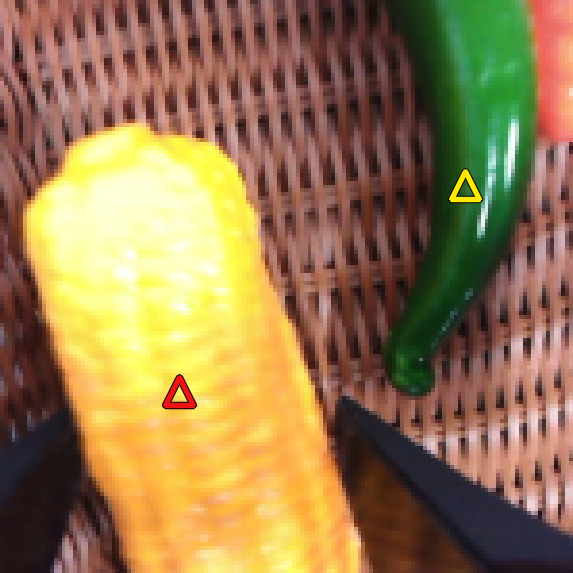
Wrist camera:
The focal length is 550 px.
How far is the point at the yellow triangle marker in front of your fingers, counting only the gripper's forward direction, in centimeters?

1.5

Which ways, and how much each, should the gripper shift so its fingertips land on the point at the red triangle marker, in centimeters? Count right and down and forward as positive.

[-0.7, -2.0, -2.3]

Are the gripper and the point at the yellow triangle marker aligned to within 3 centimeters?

Nope.

